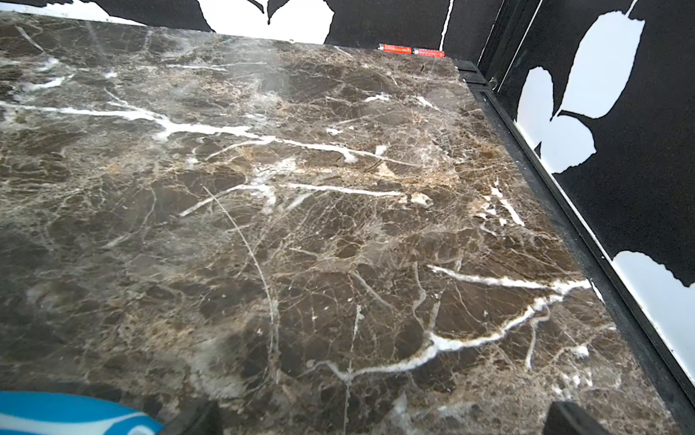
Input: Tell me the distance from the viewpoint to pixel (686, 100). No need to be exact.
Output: 23 cm
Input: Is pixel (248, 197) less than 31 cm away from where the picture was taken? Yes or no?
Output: Yes
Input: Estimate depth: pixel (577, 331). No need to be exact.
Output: 19 cm
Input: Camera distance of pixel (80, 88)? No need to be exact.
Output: 27 cm
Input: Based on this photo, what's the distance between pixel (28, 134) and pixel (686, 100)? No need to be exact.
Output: 46 cm
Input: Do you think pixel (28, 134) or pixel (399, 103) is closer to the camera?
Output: Pixel (28, 134)
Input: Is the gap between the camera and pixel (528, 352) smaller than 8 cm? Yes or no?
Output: No
